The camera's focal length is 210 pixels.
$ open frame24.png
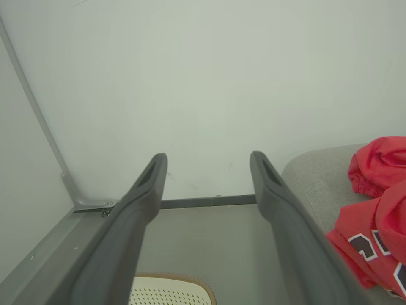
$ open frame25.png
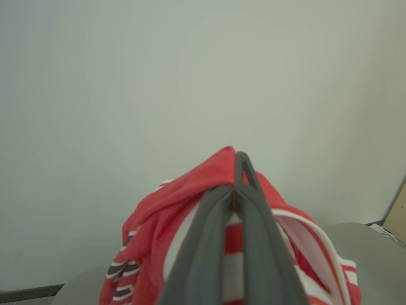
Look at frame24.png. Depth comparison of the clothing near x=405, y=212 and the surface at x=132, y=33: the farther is the surface at x=132, y=33.
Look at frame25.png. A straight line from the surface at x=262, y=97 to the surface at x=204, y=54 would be 21.7 cm long.
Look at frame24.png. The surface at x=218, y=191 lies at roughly 92.7 cm from the camera.
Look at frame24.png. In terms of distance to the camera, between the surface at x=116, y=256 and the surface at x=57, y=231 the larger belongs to the surface at x=57, y=231.
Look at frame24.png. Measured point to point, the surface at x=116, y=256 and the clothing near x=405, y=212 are 29.0 cm apart.
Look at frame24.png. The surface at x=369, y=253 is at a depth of 23.8 cm.
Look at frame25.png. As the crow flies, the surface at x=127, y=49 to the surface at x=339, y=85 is 68.3 cm.
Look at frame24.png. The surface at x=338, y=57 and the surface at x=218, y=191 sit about 63.2 cm from each other.
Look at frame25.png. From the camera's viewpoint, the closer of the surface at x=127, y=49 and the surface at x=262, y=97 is the surface at x=127, y=49.
